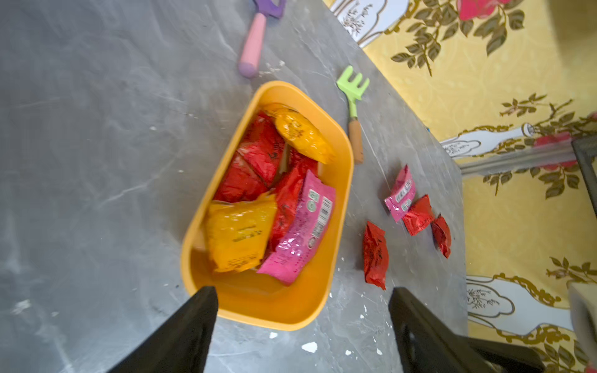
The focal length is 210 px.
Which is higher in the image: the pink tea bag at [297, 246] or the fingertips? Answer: The pink tea bag at [297, 246].
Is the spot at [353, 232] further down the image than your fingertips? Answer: No.
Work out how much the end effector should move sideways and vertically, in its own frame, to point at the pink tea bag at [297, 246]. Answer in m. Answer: Left 0.003 m, down 0.092 m.
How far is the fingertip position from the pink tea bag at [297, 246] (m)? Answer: 0.158 m.
